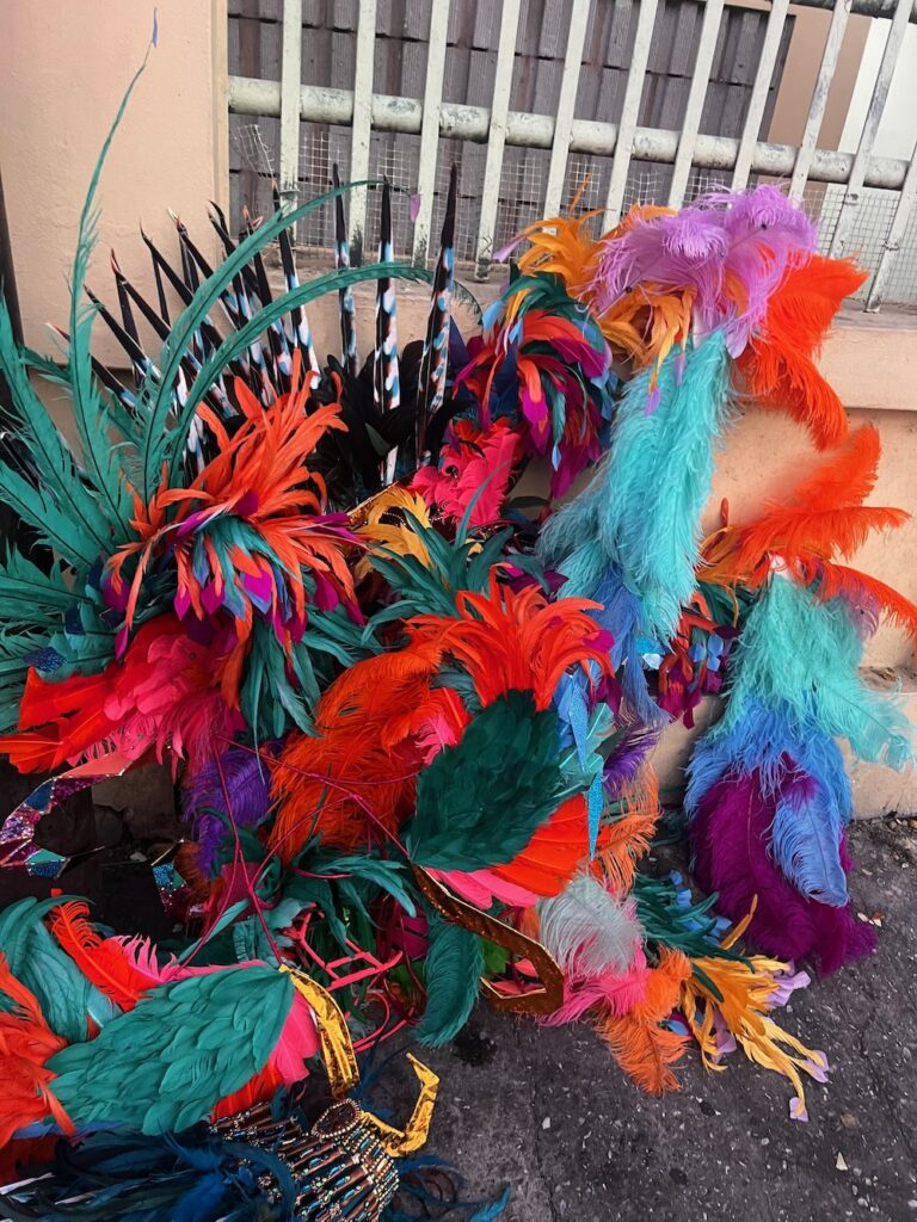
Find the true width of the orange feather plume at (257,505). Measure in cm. 37.2cm
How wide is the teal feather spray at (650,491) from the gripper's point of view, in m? 0.176m
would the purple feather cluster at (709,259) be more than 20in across nope
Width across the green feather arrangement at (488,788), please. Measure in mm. 154mm
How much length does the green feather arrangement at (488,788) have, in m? 0.245m
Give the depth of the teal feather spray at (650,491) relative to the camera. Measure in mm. 1596mm
